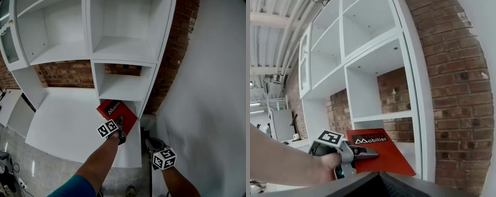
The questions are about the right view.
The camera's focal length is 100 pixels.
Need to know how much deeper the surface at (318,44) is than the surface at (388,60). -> By about 25.0 cm.
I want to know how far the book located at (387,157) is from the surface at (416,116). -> They're about 16.3 cm apart.
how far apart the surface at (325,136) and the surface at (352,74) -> About 31.1 cm.
